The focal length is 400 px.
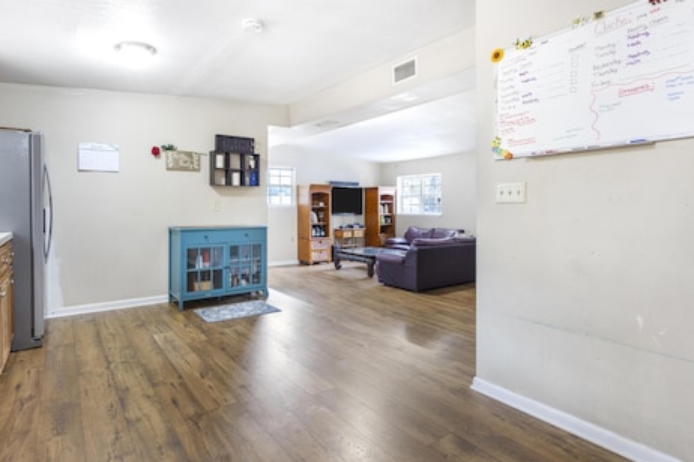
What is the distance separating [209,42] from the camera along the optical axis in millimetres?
2922

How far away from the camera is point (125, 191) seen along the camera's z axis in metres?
4.10

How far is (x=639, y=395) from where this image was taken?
197cm

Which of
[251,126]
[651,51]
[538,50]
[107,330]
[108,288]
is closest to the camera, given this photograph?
[651,51]

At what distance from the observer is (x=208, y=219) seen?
15.3 ft

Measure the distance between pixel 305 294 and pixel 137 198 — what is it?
233 cm

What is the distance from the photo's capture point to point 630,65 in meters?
1.87

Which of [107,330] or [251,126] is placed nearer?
[107,330]

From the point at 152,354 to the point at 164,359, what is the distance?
0.15 m

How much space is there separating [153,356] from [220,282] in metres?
1.55

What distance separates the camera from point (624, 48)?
188 cm

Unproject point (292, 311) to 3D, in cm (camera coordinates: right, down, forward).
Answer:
(-61, 84, 429)

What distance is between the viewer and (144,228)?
425cm

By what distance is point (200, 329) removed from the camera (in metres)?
3.57

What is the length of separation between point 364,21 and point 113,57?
6.94ft

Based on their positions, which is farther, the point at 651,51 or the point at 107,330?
the point at 107,330

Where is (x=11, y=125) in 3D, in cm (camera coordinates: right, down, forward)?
(-331, -104, 350)

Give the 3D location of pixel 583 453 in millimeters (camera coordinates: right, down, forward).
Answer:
(1043, 993, 2038)

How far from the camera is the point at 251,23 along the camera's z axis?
8.63 feet

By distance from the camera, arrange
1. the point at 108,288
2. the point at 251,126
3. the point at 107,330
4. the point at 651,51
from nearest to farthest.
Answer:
the point at 651,51
the point at 107,330
the point at 108,288
the point at 251,126

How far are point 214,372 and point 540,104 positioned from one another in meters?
2.54

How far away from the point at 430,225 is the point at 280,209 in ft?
11.4
